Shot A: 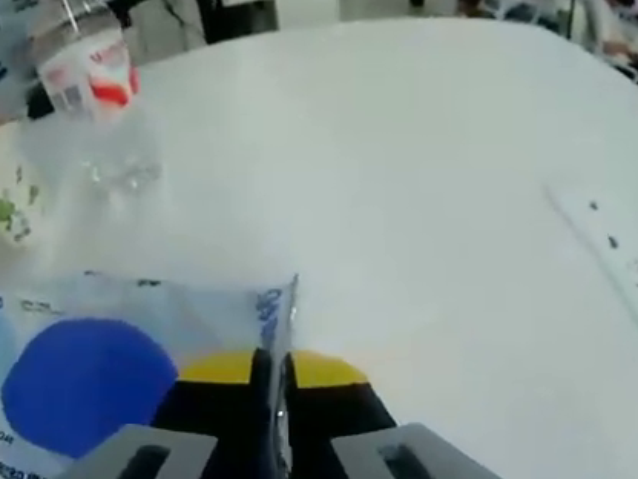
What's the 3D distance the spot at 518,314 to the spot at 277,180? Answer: Just about 164 mm.
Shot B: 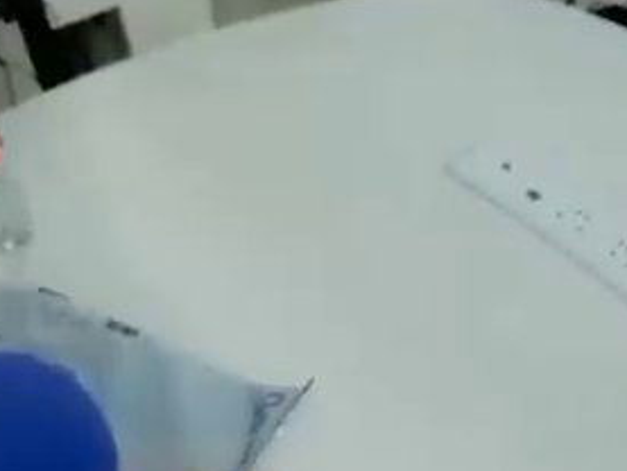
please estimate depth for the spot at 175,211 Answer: Roughly 297 mm from the viewpoint.
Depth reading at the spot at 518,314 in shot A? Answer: 139 mm, roughly.
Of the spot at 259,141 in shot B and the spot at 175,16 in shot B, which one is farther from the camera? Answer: The spot at 175,16 in shot B lies farther out.
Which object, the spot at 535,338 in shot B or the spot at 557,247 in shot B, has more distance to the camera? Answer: the spot at 557,247 in shot B
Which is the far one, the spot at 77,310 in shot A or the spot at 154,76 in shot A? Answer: The spot at 154,76 in shot A is farther.
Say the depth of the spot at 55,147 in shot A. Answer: Approximately 265 mm.
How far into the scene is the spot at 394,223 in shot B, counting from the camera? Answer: 274 mm or so.
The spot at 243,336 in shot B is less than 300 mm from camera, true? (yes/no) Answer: Yes.
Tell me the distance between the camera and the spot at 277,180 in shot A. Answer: Somewhere near 207 mm.
